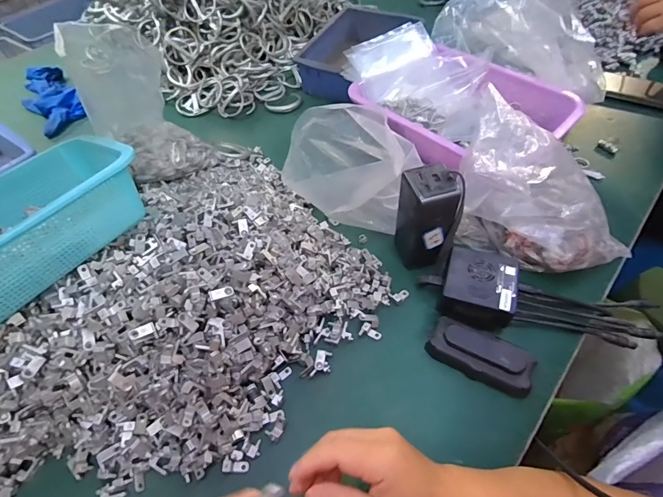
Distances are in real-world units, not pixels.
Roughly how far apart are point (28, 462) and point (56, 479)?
3.5cm

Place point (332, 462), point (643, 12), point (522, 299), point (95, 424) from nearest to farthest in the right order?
point (332, 462)
point (95, 424)
point (522, 299)
point (643, 12)

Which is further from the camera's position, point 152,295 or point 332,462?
point 152,295

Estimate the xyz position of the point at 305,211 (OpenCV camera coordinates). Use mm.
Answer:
(-37, -53, 530)

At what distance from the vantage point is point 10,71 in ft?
2.495

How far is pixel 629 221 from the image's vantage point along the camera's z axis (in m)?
0.508

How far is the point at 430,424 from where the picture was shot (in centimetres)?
37.3

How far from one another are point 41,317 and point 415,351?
38.1 cm

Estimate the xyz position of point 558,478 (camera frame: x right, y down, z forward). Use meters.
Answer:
(0.193, 0.196, 0.315)

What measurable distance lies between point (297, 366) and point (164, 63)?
0.633 meters

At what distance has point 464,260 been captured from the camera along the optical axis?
0.427 m

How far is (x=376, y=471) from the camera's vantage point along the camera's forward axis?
10.10 inches

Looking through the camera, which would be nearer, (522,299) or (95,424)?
(95,424)

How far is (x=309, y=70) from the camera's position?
69.1 cm

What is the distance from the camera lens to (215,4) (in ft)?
2.366

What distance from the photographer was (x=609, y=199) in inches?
21.03

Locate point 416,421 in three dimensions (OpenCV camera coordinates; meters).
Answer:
(0.086, 0.175, 0.375)

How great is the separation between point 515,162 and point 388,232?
172 millimetres

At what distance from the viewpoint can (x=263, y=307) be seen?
1.318 feet

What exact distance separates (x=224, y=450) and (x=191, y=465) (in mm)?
33

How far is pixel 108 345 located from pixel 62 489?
145 mm

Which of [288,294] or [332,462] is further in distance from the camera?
[288,294]

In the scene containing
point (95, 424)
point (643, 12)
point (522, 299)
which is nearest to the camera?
point (95, 424)
